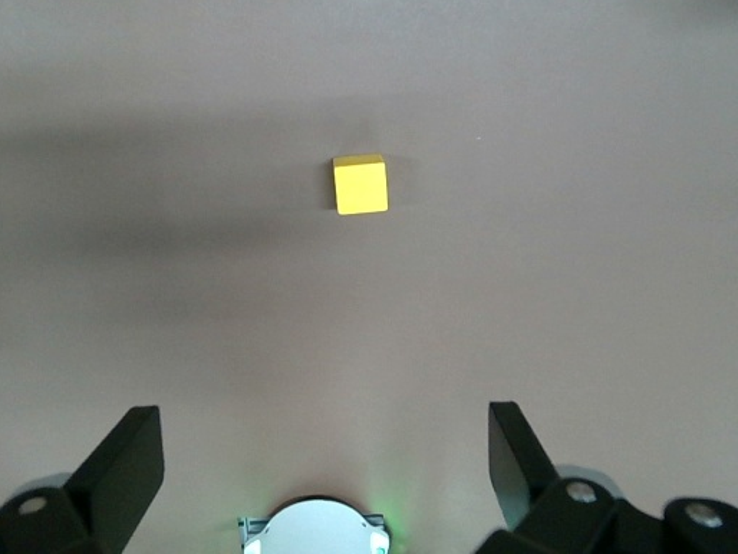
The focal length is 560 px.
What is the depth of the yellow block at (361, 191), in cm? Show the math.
Physical size ≈ 5.7 cm
Endpoints: (358, 156), (363, 213)
Size in pixels = √((363 - 358)² + (213 - 156)²) = 57 px
Distance = focal length × physical size / size in pixels = 560 × 5.7 / 57 = 56.0 cm
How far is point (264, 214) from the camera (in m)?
0.59
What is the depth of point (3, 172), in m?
0.56
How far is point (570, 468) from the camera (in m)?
0.71
